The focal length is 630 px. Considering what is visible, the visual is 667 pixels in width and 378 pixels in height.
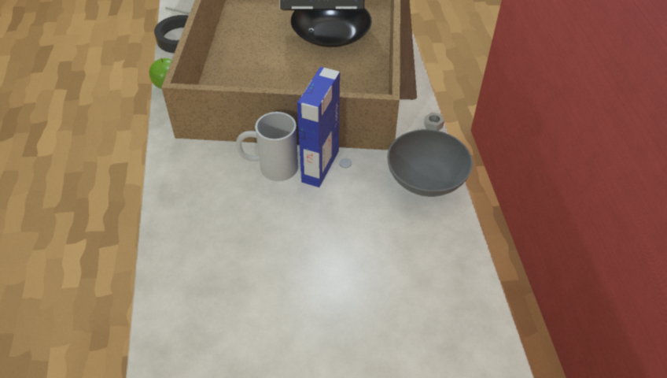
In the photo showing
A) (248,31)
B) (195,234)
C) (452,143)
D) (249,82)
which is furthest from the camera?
(248,31)

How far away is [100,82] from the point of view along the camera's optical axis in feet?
7.468

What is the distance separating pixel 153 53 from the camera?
2385 millimetres

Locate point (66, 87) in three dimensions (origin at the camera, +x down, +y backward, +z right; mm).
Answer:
(-364, -2256, -961)

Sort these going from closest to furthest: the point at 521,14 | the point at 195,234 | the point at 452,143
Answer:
the point at 195,234
the point at 452,143
the point at 521,14

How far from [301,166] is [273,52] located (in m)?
0.365

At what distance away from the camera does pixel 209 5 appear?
4.231ft

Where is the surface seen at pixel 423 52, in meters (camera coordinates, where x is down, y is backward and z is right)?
(-0.522, -2.399, 0.345)

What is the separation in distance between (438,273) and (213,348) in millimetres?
352

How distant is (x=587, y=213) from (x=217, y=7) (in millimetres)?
921

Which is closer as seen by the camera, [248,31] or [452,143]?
[452,143]

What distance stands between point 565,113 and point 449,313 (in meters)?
0.718

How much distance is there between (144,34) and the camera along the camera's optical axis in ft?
8.086

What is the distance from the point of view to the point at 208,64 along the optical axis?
4.191 feet

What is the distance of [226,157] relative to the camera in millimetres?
1116

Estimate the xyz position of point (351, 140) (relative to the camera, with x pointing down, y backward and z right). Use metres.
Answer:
(-0.086, -1.116, 0.033)

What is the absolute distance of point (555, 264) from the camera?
1.555m

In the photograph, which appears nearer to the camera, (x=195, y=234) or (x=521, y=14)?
(x=195, y=234)

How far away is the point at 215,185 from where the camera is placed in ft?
3.521

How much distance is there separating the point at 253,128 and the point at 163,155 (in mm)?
169

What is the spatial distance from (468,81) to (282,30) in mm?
1113

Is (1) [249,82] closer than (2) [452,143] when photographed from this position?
No

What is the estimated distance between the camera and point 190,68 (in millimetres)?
1178
